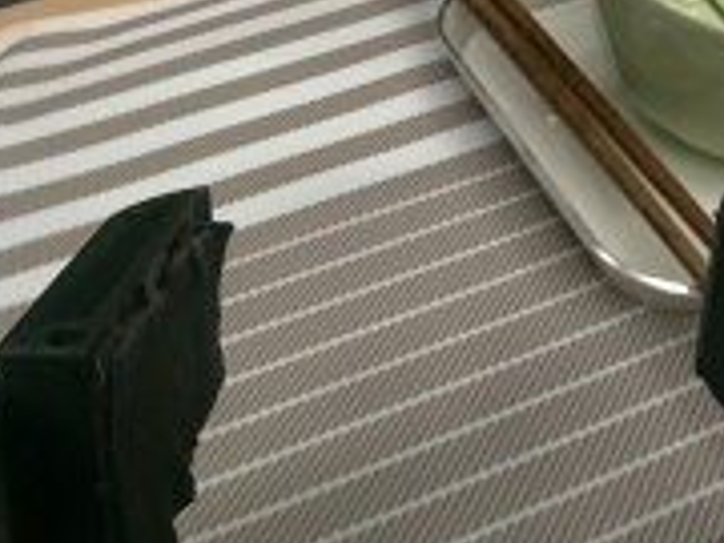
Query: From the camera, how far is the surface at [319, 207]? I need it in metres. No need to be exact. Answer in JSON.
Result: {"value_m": 0.27}
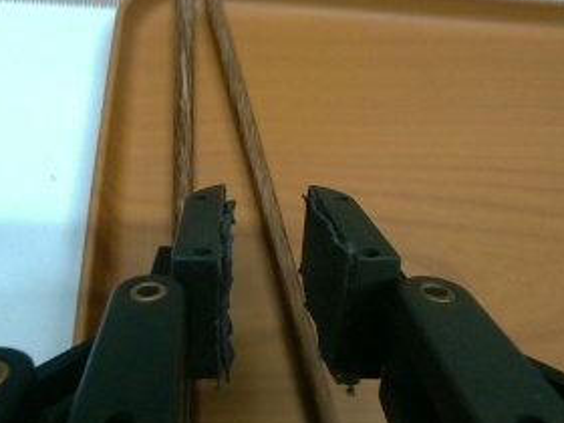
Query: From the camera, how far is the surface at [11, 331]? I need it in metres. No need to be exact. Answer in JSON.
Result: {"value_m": 0.12}
